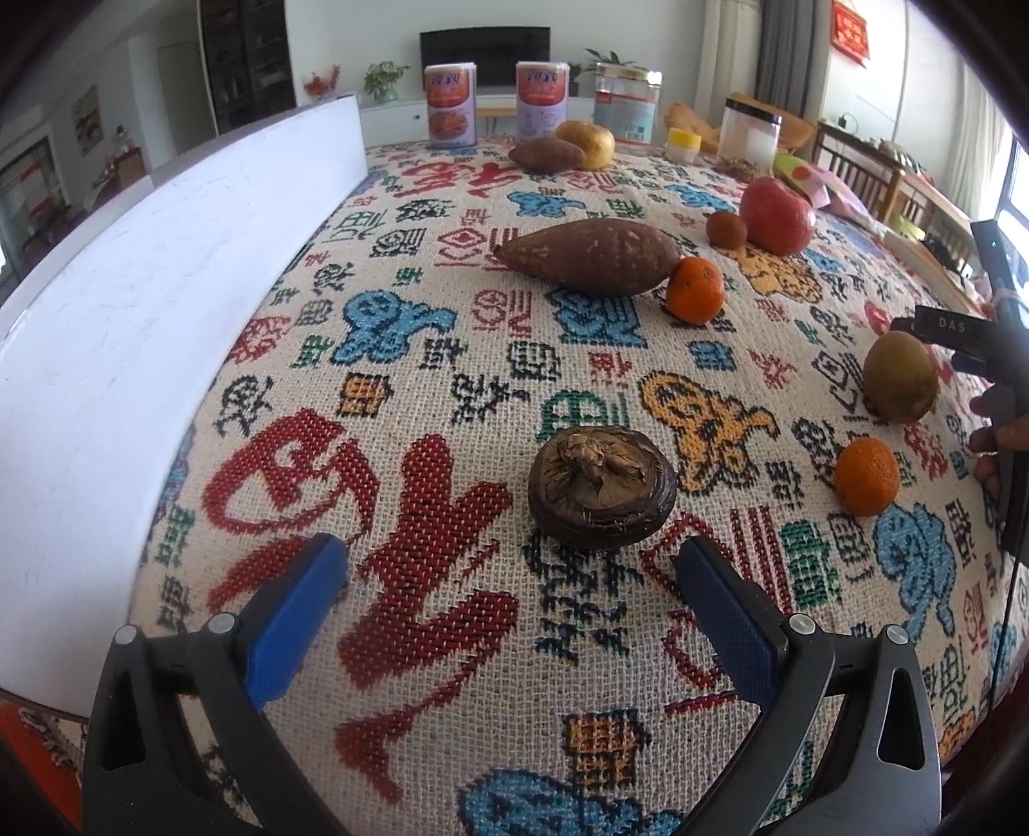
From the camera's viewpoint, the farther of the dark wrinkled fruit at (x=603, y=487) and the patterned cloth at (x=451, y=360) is the patterned cloth.
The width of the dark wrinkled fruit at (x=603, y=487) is 40 mm.
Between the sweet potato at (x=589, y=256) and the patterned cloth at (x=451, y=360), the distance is 77 mm.
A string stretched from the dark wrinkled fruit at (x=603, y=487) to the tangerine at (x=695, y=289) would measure 114 mm.
